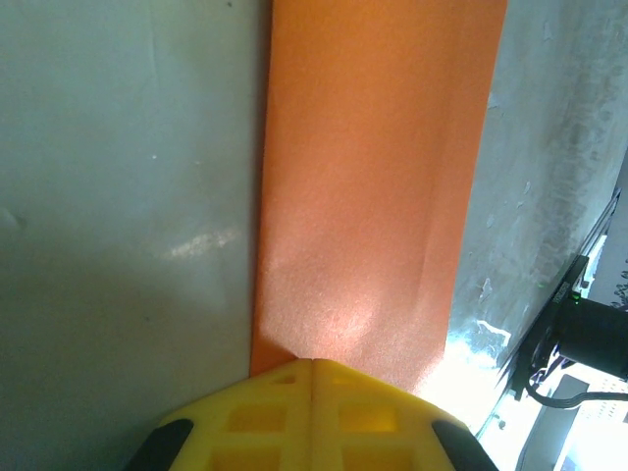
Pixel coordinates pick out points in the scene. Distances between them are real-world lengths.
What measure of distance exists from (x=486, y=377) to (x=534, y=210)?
0.367 ft

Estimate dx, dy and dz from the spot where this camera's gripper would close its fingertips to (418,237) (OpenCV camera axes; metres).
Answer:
(0.033, -0.035, 0.023)

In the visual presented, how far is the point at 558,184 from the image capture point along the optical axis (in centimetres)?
24.8

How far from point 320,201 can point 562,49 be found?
167 mm

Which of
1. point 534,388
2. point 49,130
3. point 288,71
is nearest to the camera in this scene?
point 49,130

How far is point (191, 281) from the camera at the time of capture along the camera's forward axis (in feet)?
0.21

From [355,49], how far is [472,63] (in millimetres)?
55

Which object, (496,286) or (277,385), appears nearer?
(277,385)

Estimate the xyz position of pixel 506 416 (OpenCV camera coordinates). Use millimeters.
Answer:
(191, 170, 366)

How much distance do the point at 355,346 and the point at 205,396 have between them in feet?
0.16

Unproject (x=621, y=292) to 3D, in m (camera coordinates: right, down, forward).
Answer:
(0.505, 0.087, 0.614)

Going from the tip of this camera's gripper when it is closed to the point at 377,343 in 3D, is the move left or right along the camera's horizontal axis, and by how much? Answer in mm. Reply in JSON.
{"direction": "right", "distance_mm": 20}

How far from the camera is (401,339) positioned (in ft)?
0.42

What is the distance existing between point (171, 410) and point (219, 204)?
0.04 metres

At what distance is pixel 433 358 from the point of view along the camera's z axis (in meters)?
0.16

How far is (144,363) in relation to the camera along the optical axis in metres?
0.06

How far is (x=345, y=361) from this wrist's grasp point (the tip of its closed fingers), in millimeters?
16

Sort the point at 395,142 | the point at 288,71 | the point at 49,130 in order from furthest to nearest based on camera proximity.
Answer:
1. the point at 395,142
2. the point at 288,71
3. the point at 49,130

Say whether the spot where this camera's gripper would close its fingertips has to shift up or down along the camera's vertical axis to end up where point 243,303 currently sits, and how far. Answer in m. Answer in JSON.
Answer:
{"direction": "up", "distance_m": 0.022}

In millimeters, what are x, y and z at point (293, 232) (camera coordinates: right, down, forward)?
(-3, -1, 77)

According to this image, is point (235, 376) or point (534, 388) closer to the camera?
point (235, 376)

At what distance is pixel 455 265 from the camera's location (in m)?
0.15

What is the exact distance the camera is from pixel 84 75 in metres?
0.04

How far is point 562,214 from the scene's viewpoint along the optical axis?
28.6cm

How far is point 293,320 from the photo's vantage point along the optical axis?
0.08 meters

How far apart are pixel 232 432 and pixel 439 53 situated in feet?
0.32
